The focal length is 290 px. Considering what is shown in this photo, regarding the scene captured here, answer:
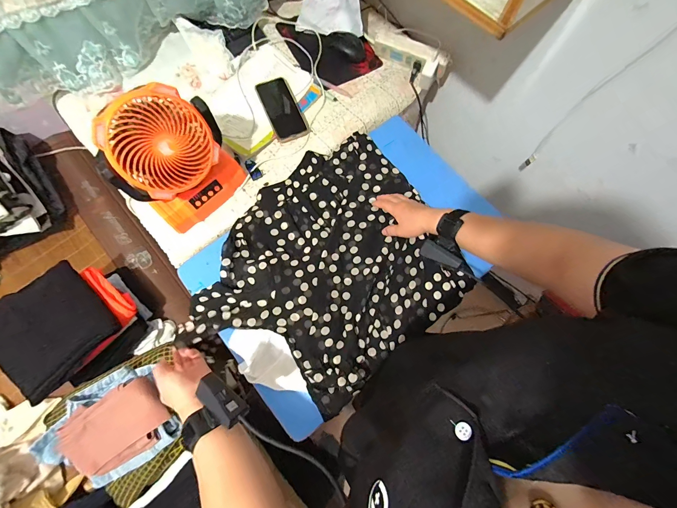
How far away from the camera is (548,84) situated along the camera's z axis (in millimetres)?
625

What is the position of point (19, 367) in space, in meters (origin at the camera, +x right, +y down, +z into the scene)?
(-0.724, 0.259, 0.665)

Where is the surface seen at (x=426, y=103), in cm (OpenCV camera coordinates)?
(28.5, -48.8, 95.3)

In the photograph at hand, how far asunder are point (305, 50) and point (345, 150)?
32.9 cm

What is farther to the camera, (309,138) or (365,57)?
(365,57)

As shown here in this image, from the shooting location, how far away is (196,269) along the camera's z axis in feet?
1.90

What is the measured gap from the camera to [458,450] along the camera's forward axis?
0.18 m

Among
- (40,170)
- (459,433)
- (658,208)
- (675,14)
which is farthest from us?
(40,170)

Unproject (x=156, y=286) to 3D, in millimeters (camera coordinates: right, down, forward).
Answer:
(-577, 102, 932)

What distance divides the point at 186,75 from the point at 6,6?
295mm

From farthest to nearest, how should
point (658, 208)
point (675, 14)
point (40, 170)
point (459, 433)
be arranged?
point (40, 170) > point (658, 208) > point (675, 14) > point (459, 433)

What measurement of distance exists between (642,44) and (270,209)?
0.72 m

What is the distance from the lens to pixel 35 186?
90.8cm

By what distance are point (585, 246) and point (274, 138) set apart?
0.62 m

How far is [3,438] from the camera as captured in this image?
78.8cm

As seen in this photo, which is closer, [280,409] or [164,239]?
[280,409]

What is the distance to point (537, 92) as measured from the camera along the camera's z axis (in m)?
0.66

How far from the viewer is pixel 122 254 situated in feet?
3.13

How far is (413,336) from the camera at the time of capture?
0.55 meters

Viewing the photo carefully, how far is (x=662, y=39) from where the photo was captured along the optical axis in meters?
0.48

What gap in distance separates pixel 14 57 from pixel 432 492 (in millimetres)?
976

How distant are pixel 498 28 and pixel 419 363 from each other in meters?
0.52
